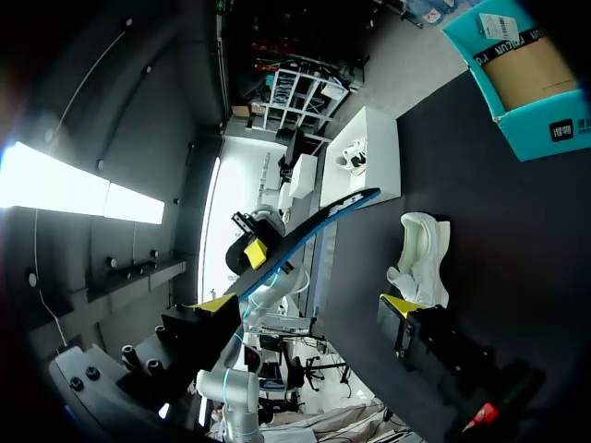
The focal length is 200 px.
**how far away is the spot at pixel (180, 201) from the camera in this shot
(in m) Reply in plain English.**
Close to 4.16 m.

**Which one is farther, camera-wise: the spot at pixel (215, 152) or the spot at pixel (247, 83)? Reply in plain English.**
The spot at pixel (215, 152).

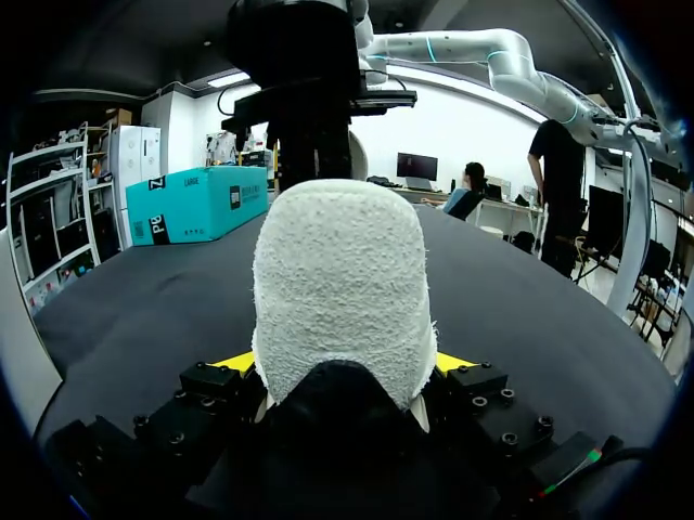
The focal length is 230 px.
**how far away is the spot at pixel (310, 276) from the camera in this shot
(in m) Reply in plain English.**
Close to 0.07 m.

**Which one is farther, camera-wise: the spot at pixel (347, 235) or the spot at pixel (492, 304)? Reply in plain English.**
The spot at pixel (492, 304).

